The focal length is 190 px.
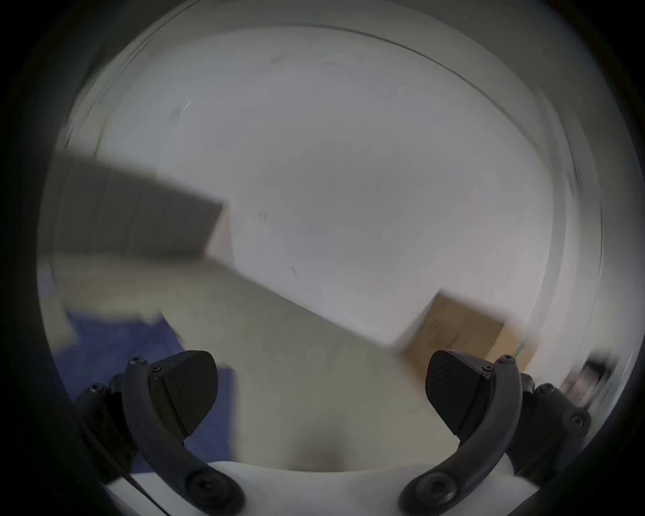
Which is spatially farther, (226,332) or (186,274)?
(186,274)

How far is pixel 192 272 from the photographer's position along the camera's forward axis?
0.77 m

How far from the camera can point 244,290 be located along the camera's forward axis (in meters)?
0.91

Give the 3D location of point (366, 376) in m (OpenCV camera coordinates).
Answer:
(0.172, 0.469, 0.651)

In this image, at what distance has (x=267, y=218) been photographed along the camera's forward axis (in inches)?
44.91

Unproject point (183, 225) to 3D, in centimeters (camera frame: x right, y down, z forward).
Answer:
(-68.5, -16.5, 76.7)

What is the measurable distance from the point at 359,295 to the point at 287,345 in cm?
63.1

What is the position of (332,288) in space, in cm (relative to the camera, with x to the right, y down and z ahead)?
(5.6, 18.3, 115.0)

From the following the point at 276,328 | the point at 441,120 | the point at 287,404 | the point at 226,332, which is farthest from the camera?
the point at 441,120

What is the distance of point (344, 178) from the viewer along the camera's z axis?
111.8 centimetres

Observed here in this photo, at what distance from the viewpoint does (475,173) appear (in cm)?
107.5

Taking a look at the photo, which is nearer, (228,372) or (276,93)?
(228,372)

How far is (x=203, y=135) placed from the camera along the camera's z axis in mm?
1123

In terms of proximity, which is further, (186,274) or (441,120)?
(441,120)

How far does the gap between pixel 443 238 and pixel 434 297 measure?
1.335ft

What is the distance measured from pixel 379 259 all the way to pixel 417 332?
0.59 meters

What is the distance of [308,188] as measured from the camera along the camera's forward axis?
1127 millimetres

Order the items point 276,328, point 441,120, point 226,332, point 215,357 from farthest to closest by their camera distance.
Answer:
point 441,120 > point 276,328 > point 226,332 > point 215,357

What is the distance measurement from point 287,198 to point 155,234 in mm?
776

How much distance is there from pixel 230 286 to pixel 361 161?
3.489 ft

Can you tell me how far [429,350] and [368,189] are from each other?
1.06 meters

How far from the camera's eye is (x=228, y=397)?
0.30 m

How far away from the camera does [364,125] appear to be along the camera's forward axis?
1.09m
